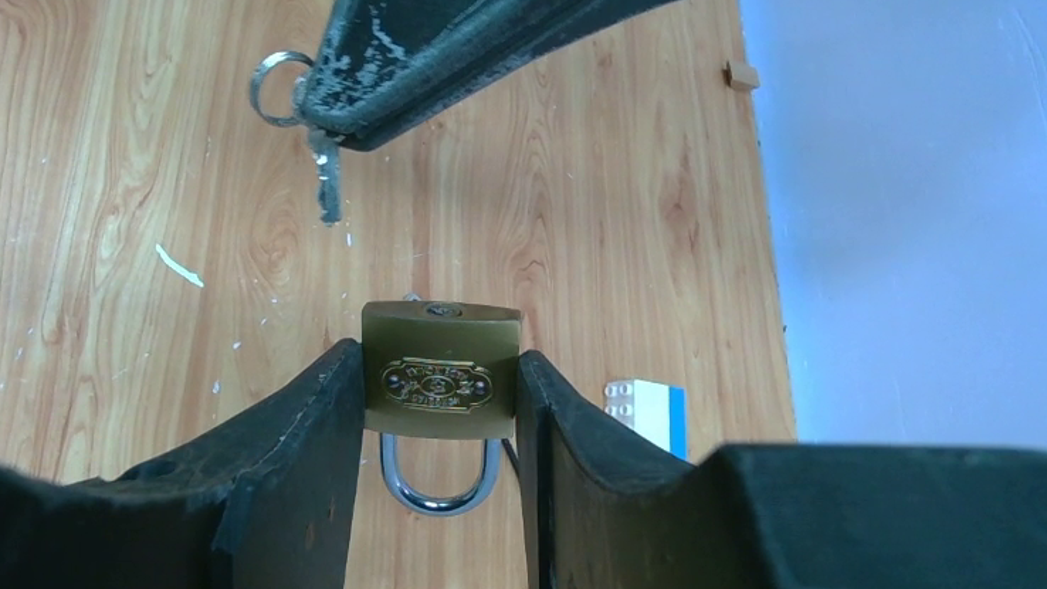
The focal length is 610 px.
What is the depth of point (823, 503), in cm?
3.3
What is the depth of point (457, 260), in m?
0.447
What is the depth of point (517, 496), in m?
0.429
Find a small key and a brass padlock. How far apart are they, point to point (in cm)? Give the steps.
Small key: at (327, 152), depth ~ 12.3 cm
Brass padlock: at (439, 347), depth ~ 13.7 cm
Difference across the image ~ 4.6 cm
Depth difference = 13.7 - 12.3 = 1.4 cm
Straight-line distance = sqrt(difference across the image**2 + depth difference**2) = sqrt(4.6**2 + 1.4**2) = 4.8 cm
